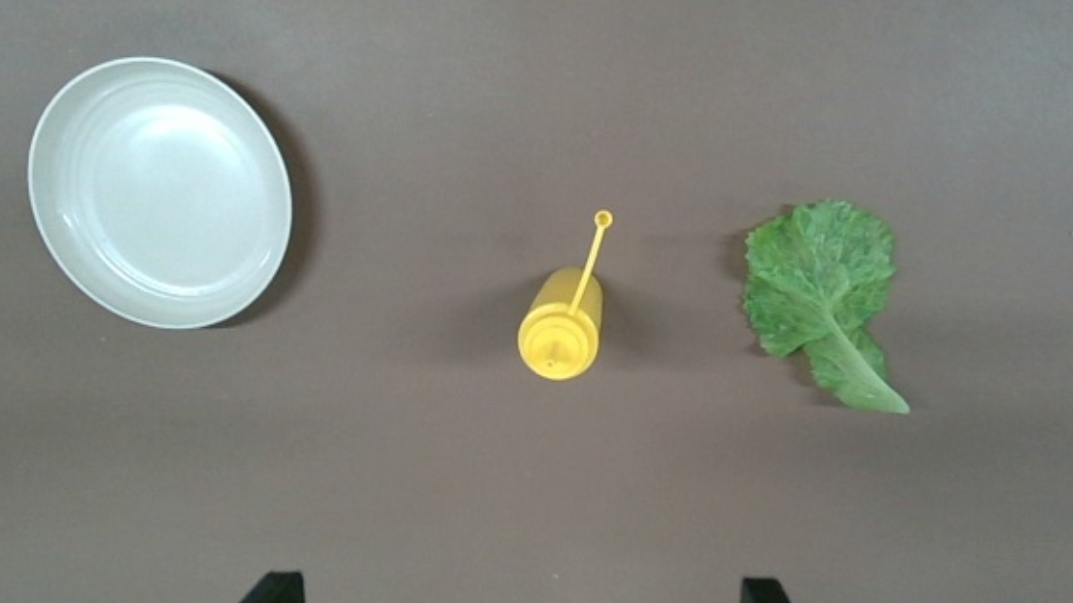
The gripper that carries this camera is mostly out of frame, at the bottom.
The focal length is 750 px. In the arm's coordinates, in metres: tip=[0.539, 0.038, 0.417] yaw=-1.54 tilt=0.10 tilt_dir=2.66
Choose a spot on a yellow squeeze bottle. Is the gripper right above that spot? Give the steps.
Yellow squeeze bottle: at (561, 325)
Spot straight below the gripper: (579, 332)
Error right in the picture ≈ -0.010 m
Error up in the picture ≈ 0.004 m
Picture right, in the arm's axes = (cos(yaw), sin(yaw)) = (cos(-1.54), sin(-1.54)) = (0.031, -1.000)
Picture up, in the arm's axes = (-sin(yaw), cos(yaw)) = (1.000, 0.031)
Move = error right * picture right + error up * picture up = -0.010 * (0.031, -1.000) + 0.004 * (1.000, 0.031) = (0.004, 0.010) m
Target = tip + move = (0.539, 0.038) + (0.004, 0.010) = (0.543, 0.048) m
Length of the move = sqrt(0.004^2 + 0.010^2) = 0.011 m
Lined up (within 0.02 m)? 0.011 < 0.02, so yes
